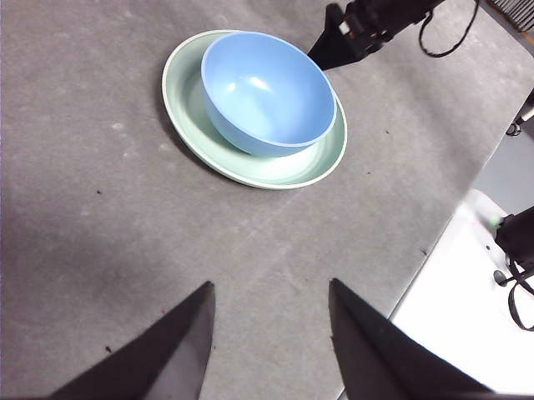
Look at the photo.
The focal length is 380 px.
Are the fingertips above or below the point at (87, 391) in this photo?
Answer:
Above.
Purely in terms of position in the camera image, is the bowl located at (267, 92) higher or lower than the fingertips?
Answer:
Higher.
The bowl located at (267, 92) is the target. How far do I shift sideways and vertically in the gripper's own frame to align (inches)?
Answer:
Left 0.3 in / up 1.4 in.
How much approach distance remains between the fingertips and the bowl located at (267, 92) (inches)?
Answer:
13.4 in.
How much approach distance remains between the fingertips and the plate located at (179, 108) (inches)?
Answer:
10.4 in.
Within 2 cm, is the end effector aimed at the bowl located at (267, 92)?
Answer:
No.
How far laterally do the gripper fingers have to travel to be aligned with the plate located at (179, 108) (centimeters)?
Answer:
Left 9.0 cm.
